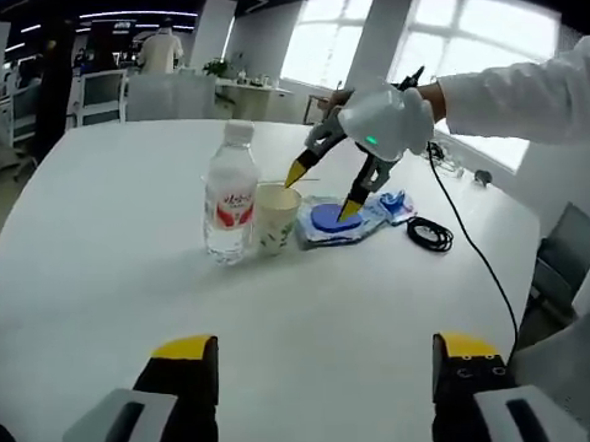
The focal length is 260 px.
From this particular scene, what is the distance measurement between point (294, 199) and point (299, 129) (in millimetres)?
871

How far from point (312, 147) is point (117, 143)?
640 mm

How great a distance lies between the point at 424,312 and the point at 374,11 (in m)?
3.644

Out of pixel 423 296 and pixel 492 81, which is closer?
pixel 492 81

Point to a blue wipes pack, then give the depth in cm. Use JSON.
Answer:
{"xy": [326, 219], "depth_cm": 45.6}

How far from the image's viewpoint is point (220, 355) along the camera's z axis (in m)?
0.218

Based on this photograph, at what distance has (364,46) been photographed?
2696 mm

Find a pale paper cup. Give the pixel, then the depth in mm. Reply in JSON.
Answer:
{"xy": [275, 217], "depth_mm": 328}

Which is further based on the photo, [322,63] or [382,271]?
[322,63]

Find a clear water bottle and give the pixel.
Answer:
(229, 205)

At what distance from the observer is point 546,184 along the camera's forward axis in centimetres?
140.3

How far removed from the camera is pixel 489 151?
6.075 feet

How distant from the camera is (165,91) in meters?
0.974

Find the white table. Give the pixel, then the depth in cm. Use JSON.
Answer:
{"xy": [110, 252], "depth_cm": 28.7}

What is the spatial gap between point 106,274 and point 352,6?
4.196 metres

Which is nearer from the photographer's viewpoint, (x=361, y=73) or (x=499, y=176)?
(x=499, y=176)

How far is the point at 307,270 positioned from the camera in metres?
0.351

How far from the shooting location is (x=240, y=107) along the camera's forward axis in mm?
3894

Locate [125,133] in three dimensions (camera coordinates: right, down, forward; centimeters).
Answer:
(-56.6, -28.6, 68.9)

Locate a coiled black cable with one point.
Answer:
[429,233]

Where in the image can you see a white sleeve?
(540, 92)

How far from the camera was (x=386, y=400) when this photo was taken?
0.653ft

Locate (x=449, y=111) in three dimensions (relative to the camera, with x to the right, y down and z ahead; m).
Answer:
(0.174, -0.130, 0.241)
